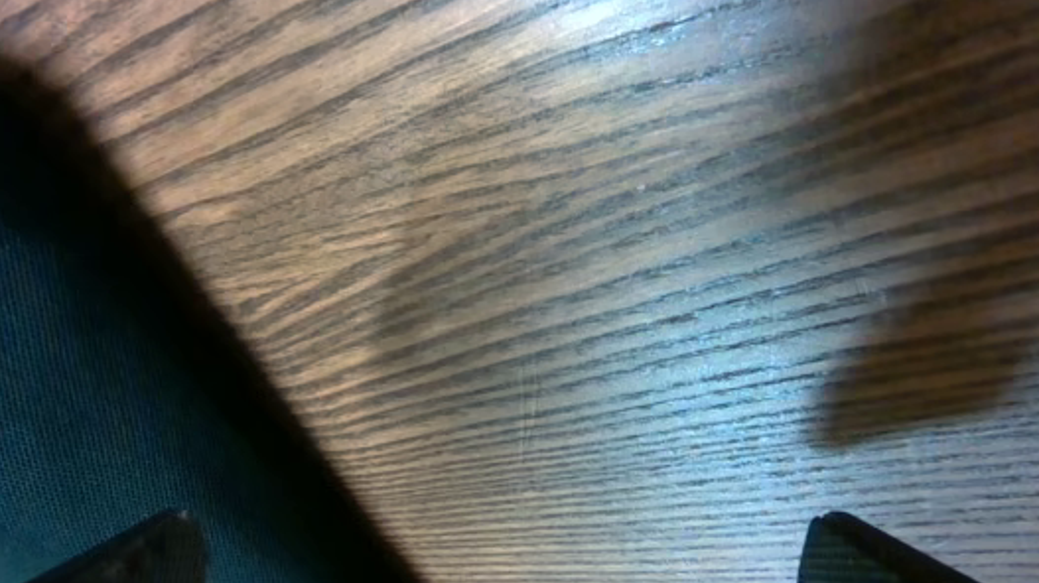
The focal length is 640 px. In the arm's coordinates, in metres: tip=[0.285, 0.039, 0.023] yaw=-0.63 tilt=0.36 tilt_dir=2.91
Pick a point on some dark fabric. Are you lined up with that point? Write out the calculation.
Dark fabric: at (64, 430)
Where the gripper would land: (561, 406)
Offset right in the picture ≈ -0.103 m
Offset up in the picture ≈ -0.015 m
Picture right, in the arm's axes = (cos(yaw), sin(yaw)) = (cos(-0.63), sin(-0.63)) = (0.808, -0.589)
Picture up, in the arm's axes = (-sin(yaw), cos(yaw)) = (0.589, 0.808)
Move = offset right × picture right + offset up × picture up = -0.103 × (0.808, -0.589) + (-0.015) × (0.589, 0.808) = (-0.092, 0.049) m
Goal = tip + move = (0.285, 0.039) + (-0.092, 0.049) = (0.193, 0.088) m
Length of the move = √((-0.092)² + 0.049²) = 0.104 m
Lined up (within 0.02 m)? 0.104 ≥ 0.02, so no
